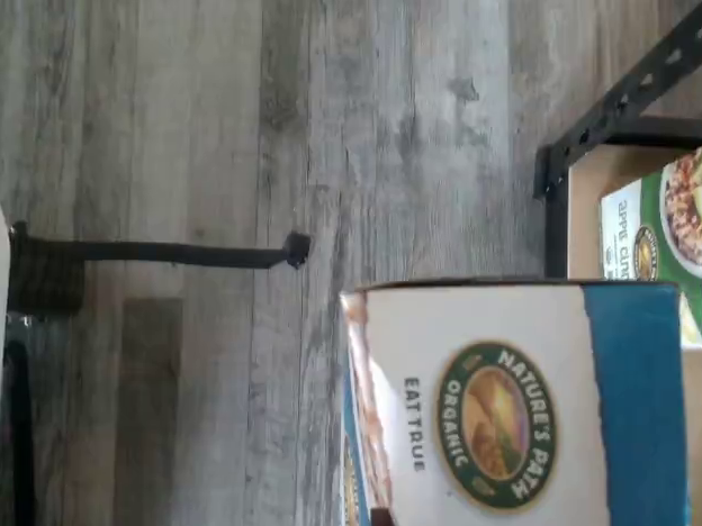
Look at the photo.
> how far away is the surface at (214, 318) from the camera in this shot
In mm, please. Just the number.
649
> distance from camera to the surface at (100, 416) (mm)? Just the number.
636
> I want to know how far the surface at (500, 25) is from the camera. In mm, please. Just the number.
690
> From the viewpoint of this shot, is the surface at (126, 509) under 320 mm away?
Nope
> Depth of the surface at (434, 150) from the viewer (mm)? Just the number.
672
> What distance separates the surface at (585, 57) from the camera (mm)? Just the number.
686
